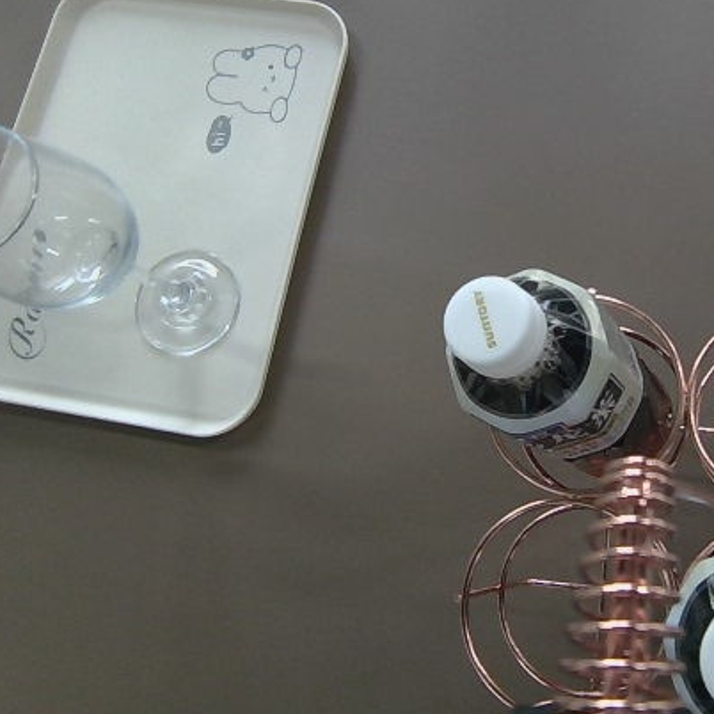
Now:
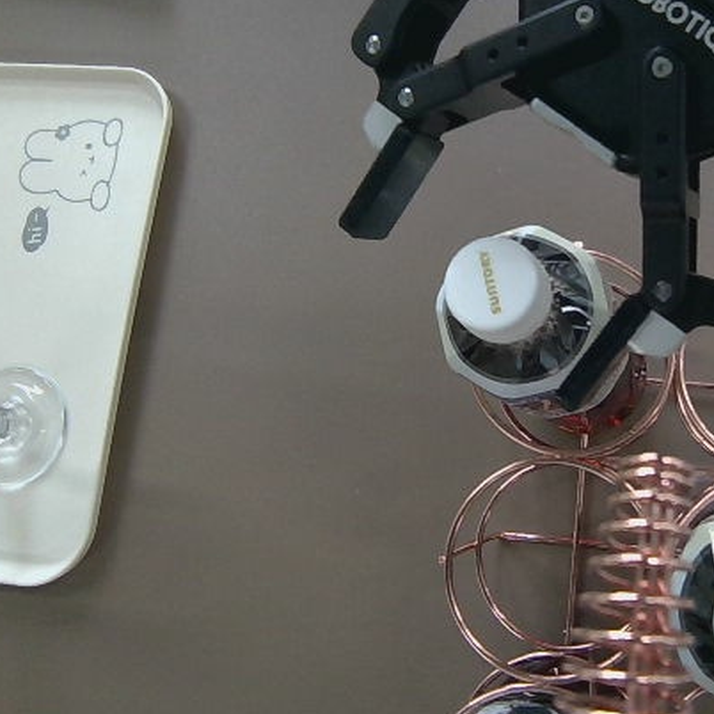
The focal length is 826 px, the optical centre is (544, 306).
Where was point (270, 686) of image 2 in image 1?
[410, 537]
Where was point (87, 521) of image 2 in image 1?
[254, 388]
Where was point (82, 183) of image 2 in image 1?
[263, 98]
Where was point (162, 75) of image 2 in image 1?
[342, 10]
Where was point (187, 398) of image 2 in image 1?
[348, 288]
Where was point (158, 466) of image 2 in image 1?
[320, 343]
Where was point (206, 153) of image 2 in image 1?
[375, 82]
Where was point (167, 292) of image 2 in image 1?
[335, 196]
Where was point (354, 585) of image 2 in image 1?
[489, 455]
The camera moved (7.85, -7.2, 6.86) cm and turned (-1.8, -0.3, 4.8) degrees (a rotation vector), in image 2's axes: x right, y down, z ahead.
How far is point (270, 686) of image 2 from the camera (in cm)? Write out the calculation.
Match in image 1: (410, 537)
Lens distortion: small
With the camera's turn undone = (410, 537) rotated by (1.8, 0.3, -4.8) degrees = (434, 519)
Shift in y = 519 - 686 = -167 px
Pixels from centre = 519 - 306 = 213 px
Depth = (focal length * move down - pixels from centre * move ahead) / shift = (826 * (-7.2) - 213 * 6.86) / (-167) = (-5947.2 - 1461.18) / (-167) = -7408.38 / (-167) = 44.4 cm
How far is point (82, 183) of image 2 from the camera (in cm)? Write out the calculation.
Match in image 1: (263, 98)
Lens distortion: small
With the camera's turn undone = (263, 98) rotated by (1.8, 0.3, -4.8) degrees = (248, 95)
Shift in x = 248 - 82 = 166 px
Pixels from centre = 248 - 544 = -296 px
Depth = (focal length * move right - pixels from centre * move ahead) / shift = (826 * 7.85 - (-296) * 6.86) / 166 = (6484.1 - (-2030.56)) / 166 = 8514.66 / 166 = 51.3 cm
